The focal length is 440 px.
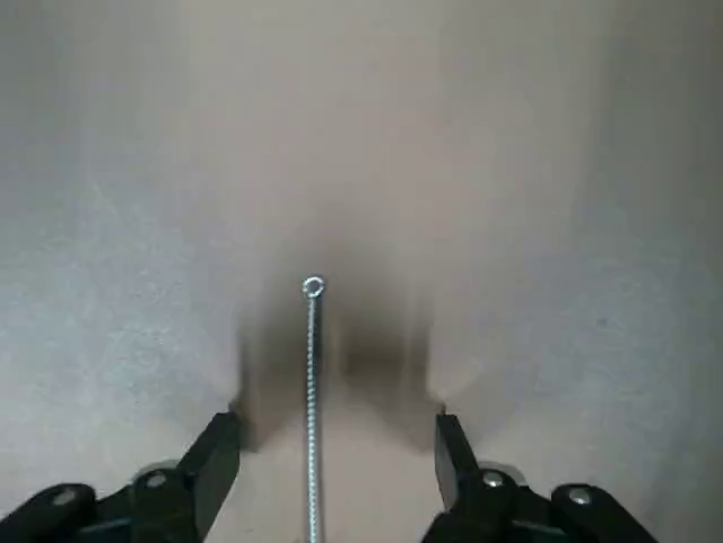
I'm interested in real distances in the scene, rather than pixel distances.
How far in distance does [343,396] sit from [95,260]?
3.65 inches

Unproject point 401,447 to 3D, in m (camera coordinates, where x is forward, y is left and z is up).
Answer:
(0.152, -0.013, -0.061)

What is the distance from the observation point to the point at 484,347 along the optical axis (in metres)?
0.145

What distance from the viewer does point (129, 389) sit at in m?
0.149

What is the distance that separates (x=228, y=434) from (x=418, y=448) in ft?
0.211

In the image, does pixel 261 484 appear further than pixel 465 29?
Yes

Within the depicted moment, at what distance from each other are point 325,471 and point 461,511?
0.257 ft

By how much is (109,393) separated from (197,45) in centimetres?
11.7

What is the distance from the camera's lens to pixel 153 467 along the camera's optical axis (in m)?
0.155

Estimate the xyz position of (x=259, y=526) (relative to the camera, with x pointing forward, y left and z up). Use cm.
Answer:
(15.8, 3.8, -9.2)

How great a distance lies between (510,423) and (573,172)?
85 mm

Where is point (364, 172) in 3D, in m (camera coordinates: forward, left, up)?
(0.135, 0.000, 0.031)

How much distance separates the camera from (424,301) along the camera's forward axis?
142 mm

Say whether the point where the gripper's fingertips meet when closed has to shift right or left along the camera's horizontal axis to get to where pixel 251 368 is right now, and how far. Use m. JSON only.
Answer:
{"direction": "left", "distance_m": 0.029}

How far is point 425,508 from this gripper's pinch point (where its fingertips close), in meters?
0.043

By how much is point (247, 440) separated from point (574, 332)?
0.117 m

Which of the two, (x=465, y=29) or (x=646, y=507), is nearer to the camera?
(x=465, y=29)

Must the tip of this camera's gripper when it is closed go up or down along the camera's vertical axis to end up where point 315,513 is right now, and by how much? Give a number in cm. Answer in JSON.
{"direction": "down", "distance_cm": 3.2}

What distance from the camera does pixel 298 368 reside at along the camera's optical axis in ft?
0.482

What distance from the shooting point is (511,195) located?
0.135 meters

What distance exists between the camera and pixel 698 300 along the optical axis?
0.141 metres

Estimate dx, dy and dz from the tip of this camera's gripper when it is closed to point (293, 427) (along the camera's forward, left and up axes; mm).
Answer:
(-5, 16, 2)

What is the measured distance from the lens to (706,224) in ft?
0.448

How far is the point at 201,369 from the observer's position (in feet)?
0.483
